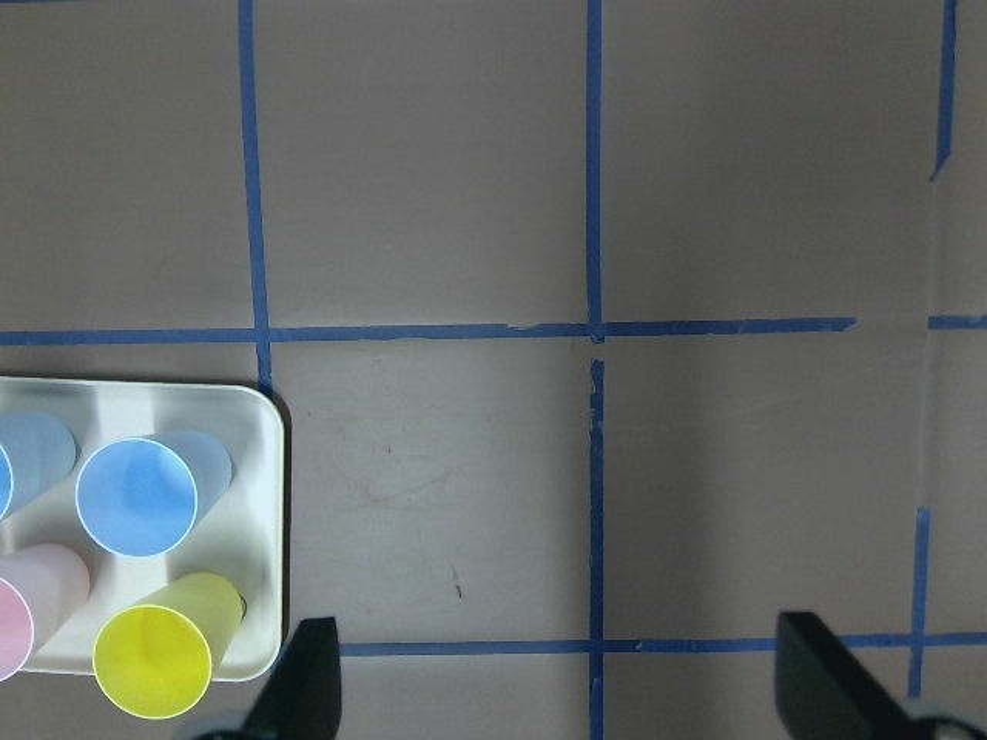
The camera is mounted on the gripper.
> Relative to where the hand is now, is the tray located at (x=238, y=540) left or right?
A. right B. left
B
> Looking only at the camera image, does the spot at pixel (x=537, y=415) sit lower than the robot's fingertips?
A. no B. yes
A
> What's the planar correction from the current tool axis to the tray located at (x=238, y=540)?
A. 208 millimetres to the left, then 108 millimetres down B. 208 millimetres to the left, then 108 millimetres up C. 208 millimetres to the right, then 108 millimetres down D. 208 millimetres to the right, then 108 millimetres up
A
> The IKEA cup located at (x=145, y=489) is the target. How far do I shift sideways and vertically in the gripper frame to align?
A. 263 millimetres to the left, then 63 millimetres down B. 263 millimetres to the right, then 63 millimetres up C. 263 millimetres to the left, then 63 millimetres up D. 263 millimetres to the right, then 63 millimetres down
A
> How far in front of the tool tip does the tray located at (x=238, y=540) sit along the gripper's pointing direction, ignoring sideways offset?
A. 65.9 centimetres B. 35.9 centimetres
B
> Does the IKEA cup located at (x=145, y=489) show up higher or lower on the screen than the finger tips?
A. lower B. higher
B
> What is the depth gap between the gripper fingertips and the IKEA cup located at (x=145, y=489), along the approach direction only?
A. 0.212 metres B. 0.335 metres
B
